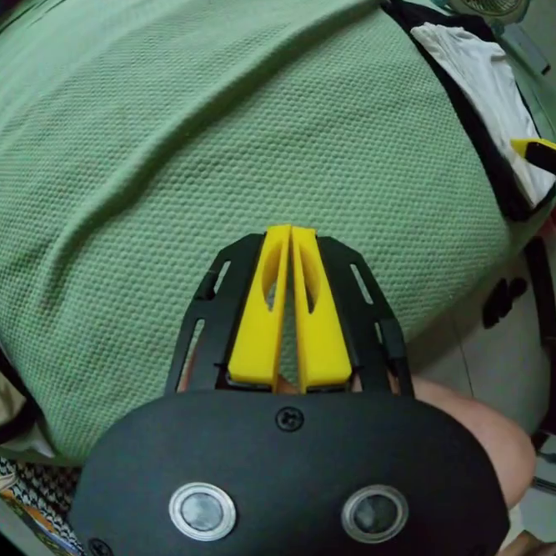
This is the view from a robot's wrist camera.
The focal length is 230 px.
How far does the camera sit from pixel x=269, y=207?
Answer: Approx. 168mm.
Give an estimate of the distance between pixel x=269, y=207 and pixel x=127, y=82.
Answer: Approx. 197mm.
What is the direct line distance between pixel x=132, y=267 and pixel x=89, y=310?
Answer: Approx. 59mm.
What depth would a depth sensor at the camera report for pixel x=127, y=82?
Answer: Approx. 148mm.
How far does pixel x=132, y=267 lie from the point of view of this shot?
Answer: Approx. 161mm.
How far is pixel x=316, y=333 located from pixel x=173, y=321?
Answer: Approx. 127mm.
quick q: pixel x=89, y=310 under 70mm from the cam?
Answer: No.
